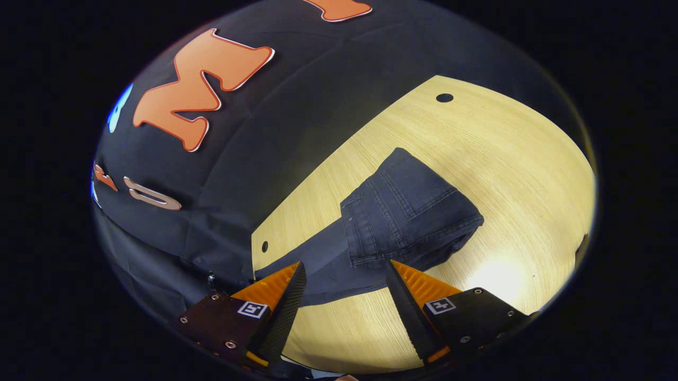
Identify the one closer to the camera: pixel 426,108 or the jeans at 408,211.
jeans at 408,211

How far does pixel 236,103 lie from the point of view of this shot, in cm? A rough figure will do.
30

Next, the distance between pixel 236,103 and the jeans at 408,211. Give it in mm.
457

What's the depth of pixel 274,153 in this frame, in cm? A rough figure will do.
47

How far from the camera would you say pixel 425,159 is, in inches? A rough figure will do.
13

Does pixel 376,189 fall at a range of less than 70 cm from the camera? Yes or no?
Yes

